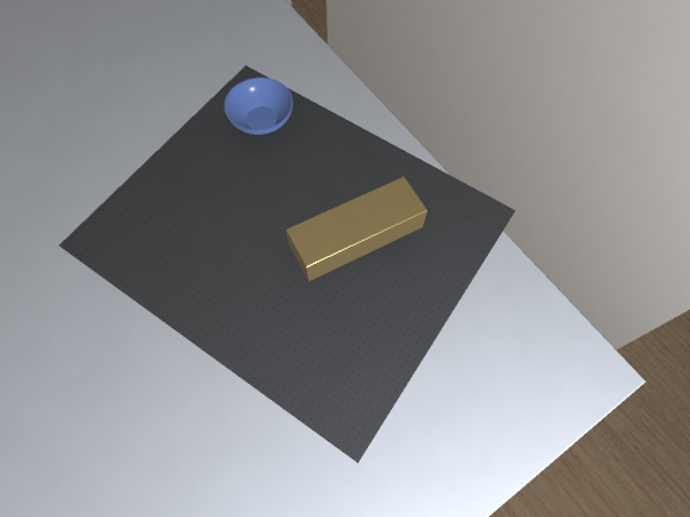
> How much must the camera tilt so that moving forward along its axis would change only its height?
roughly 25 deg
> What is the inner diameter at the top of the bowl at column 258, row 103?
roughly 87 millimetres
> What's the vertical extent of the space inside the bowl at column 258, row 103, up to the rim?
roughly 30 millimetres
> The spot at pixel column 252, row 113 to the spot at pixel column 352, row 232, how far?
roughly 250 millimetres
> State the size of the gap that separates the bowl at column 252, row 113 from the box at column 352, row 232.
roughly 148 millimetres
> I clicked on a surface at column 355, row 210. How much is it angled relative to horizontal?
roughly 0 deg
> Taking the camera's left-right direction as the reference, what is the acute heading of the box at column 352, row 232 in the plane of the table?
roughly 28 deg
